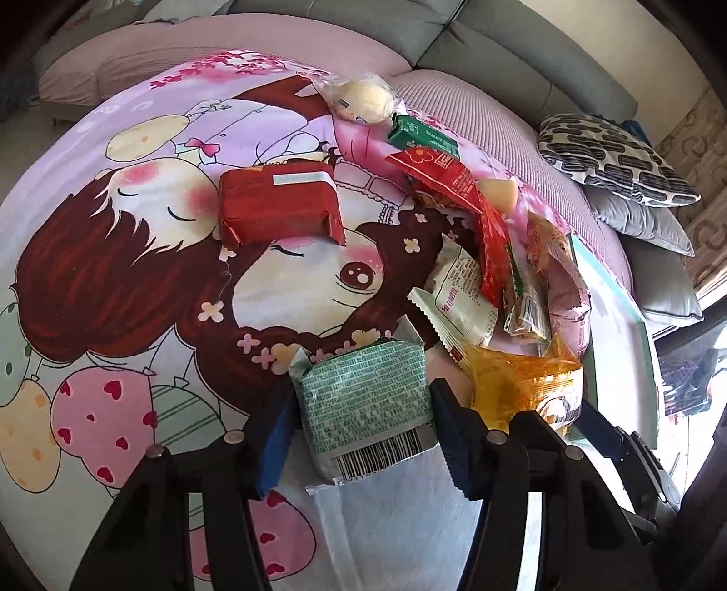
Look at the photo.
1. How far off is point x=575, y=157 from whoever took this picture? Give it in inches. Answer in a sentence.
Point x=575, y=157 sits 15.2 in from the camera.
2. How far from the camera would you say point x=342, y=424 is? Give it in inches. Answer in a sentence.
Looking through the camera, point x=342, y=424 is about 4.0 in away.
3. How far does the camera sit from point x=399, y=538? Give it in inches. Answer in a sentence.
In this image, the depth of point x=399, y=538 is roughly 4.2 in.
4. Camera-to-point x=368, y=480 range? Give it in inches. Answer in a sentence.
The range from the camera to point x=368, y=480 is 4.6 in.
5. Estimate the camera's range to point x=355, y=383. Give it in inches. Answer in a sentence.
Point x=355, y=383 has a depth from the camera of 4.2 in.
